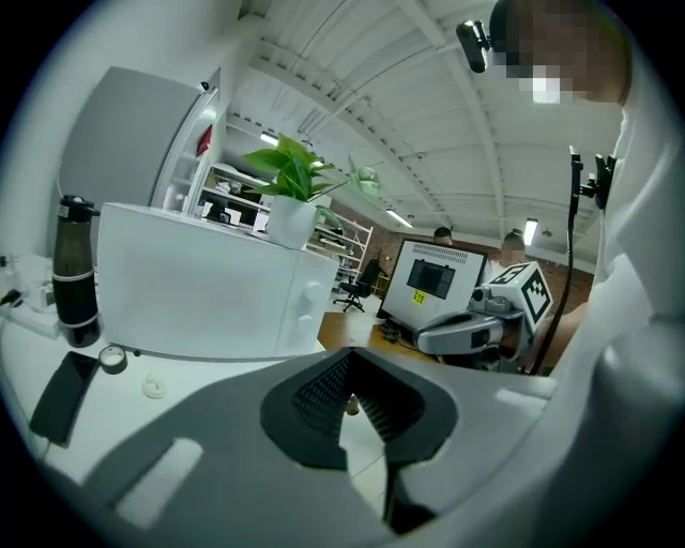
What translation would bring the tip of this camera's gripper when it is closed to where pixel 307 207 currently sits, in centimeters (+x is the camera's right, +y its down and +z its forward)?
(-7.4, -16.7, 15.6)

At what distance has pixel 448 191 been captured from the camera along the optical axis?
277.4cm

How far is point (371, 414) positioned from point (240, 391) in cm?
7.7

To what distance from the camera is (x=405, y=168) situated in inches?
102.31

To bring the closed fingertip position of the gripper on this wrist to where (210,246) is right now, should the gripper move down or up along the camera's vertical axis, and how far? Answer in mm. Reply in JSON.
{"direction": "up", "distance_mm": 93}

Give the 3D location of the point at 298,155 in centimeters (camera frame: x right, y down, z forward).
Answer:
(-8.0, -19.5, 23.0)

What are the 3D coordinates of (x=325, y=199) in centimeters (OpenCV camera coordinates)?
(-54.3, -197.8, 416.8)

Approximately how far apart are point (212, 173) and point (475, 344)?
12.154 feet

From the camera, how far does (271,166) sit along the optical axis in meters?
0.258

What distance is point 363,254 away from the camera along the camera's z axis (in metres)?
4.354

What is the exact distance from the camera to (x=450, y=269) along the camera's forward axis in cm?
62.5

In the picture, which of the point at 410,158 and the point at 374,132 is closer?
the point at 374,132

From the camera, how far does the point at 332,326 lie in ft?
2.140

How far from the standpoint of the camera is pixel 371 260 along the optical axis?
3498mm

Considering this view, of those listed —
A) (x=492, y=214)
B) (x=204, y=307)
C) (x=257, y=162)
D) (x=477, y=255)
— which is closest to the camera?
(x=204, y=307)

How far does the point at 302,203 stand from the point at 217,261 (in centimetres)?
17.0

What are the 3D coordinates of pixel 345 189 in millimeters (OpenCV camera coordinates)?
(-18, -2191, 4034)

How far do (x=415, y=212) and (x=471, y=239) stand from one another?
5.808 ft

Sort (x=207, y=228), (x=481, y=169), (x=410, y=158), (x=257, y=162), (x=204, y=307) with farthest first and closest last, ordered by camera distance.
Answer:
1. (x=410, y=158)
2. (x=481, y=169)
3. (x=257, y=162)
4. (x=204, y=307)
5. (x=207, y=228)

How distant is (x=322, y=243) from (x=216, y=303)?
330.7 cm

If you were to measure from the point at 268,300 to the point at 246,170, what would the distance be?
182.53 inches

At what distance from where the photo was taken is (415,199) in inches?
142.58

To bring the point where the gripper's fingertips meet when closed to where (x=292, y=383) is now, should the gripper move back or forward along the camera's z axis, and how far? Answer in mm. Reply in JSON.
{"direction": "back", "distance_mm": 51}

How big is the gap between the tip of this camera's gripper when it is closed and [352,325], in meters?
0.651

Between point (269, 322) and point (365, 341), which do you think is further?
point (365, 341)

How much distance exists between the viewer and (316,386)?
0.217 ft

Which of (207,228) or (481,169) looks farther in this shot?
(481,169)
